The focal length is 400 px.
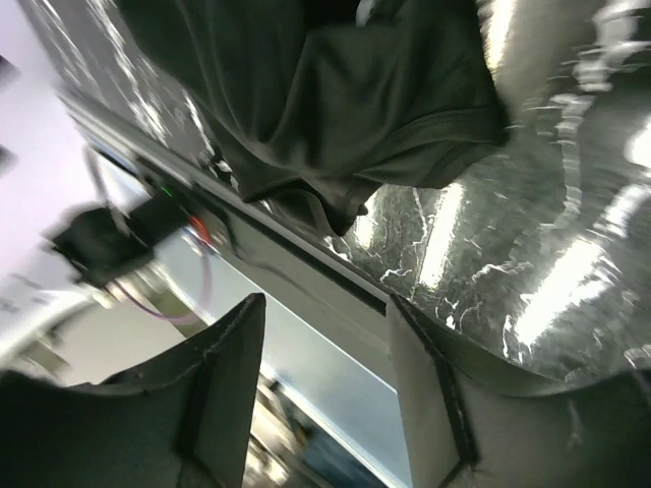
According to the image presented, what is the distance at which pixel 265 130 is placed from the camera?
0.606 feet

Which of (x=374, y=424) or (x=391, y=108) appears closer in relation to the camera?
(x=391, y=108)

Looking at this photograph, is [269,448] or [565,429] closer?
[565,429]

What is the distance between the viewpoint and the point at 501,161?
0.604 feet

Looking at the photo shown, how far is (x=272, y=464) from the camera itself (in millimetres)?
1108

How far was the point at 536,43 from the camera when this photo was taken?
14.5 centimetres

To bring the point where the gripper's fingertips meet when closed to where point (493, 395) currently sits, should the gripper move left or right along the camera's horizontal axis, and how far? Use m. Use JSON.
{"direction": "right", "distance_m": 0.023}

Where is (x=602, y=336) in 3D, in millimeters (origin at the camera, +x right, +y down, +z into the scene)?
(143, 46, 206)

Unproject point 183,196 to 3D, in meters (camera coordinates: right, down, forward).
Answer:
(-0.179, -0.063, 0.488)

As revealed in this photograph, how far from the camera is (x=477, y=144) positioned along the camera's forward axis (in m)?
0.18

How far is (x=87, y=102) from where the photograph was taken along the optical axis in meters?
0.54

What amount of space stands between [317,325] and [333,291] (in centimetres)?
9.6

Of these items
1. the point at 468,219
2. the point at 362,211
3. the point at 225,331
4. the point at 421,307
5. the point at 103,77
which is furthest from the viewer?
the point at 103,77

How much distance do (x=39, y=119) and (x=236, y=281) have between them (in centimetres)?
40.1

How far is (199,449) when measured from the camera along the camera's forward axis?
0.234 feet

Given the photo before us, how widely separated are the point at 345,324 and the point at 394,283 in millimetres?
122

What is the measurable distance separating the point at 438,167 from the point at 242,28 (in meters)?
0.11

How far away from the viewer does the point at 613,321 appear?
197 mm

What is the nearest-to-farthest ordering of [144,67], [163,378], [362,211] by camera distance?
[163,378] → [362,211] → [144,67]

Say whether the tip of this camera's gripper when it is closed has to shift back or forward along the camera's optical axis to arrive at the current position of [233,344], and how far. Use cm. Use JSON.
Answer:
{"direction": "back", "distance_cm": 5.3}

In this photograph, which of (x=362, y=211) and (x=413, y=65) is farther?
(x=362, y=211)

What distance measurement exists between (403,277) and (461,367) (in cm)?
22.0

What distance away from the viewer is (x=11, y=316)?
0.38m

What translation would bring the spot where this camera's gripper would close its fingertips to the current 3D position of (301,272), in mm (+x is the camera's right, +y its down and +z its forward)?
(-27, 6, 261)

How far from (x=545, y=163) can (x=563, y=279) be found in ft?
0.22

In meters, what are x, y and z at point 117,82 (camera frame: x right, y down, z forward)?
(-0.232, -0.181, 0.432)

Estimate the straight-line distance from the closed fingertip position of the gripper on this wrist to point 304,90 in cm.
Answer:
9.4
